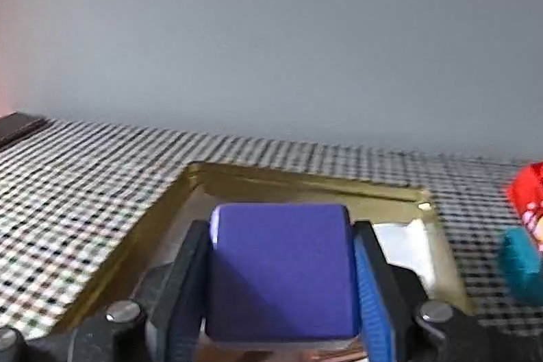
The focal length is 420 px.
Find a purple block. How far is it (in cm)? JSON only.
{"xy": [282, 281], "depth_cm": 10.0}
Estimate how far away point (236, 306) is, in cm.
9.7
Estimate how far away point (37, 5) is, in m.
0.524
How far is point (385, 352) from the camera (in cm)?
7.3
